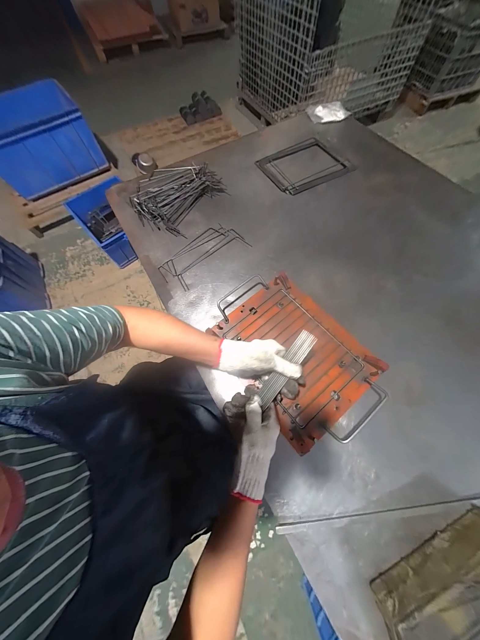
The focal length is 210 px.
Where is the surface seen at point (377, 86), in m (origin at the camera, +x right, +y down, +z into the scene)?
(1.059, -1.798, 1.591)

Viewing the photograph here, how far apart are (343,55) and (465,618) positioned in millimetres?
2443

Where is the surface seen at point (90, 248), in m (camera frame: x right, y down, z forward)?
(-1.070, -0.509, 1.474)

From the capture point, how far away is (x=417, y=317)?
1.604ft

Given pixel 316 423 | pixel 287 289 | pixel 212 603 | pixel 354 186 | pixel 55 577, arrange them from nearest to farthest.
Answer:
pixel 55 577 < pixel 212 603 < pixel 316 423 < pixel 287 289 < pixel 354 186

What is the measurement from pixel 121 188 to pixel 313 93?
69.10 inches

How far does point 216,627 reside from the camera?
23.8cm

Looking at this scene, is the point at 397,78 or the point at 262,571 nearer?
the point at 262,571

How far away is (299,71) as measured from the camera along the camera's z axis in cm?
135.6

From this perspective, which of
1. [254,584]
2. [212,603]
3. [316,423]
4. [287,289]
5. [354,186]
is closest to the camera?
[212,603]

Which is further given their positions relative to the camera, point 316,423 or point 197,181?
point 197,181

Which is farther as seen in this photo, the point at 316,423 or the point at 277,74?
the point at 277,74

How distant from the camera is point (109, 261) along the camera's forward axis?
4.735 ft

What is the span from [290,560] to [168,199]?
4.618 feet

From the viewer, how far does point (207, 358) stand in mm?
362

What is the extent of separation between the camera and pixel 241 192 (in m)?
0.661

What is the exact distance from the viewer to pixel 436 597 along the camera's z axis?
256mm

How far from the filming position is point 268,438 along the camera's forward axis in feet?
1.068

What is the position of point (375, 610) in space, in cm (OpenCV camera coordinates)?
(19.9, 42.8, 30.4)

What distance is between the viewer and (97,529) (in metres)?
0.195

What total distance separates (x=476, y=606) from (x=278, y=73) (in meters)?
2.517

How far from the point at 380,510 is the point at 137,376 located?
55.5 centimetres

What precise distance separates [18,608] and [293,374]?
1.092 ft
